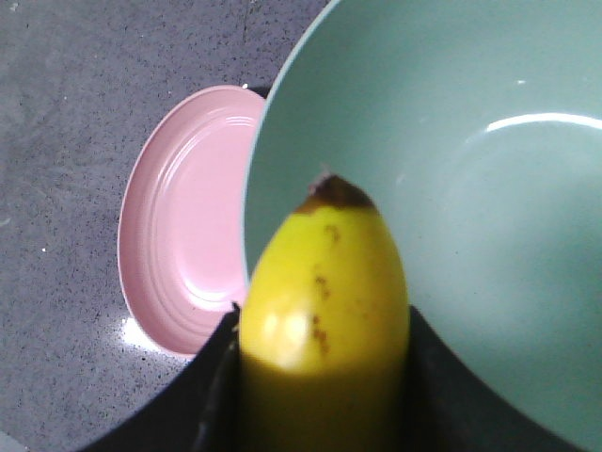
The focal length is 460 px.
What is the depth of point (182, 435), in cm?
6.7
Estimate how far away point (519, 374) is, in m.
0.206
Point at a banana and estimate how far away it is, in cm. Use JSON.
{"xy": [324, 325], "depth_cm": 8.5}
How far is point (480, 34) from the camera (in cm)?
20.9
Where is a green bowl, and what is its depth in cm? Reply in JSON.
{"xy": [458, 108], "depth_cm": 23.6}
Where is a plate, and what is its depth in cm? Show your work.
Position in the image: (182, 275)
Edges: (172, 352), (198, 91)
Apparent size = √((198 − 172)² + (352 − 91)²) = 262 px
True size ≈ 20.0 cm
Distance from the camera = focal length × true size ÷ apparent size = 460 × 20.0 ÷ 262 = 35.1 cm
